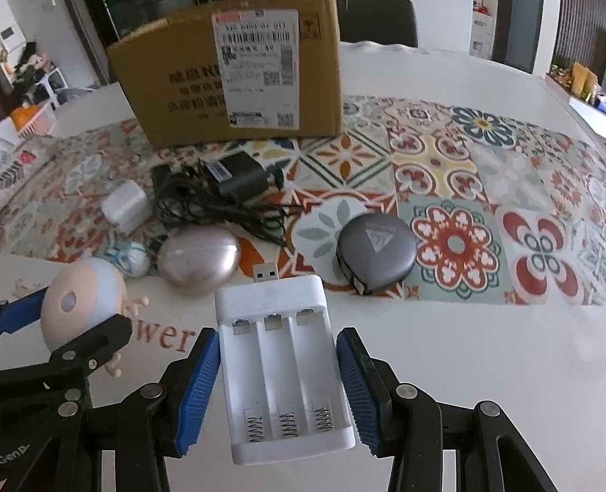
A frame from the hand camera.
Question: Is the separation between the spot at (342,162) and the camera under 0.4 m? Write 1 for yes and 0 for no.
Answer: 1

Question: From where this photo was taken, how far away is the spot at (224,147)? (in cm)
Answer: 30.9 cm

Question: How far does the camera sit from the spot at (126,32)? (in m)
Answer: 1.222 m

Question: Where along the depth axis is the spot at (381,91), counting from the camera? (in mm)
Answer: 366 mm

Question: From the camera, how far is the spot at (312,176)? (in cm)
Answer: 26.4 cm

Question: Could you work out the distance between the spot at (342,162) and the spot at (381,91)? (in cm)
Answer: 18.1 cm

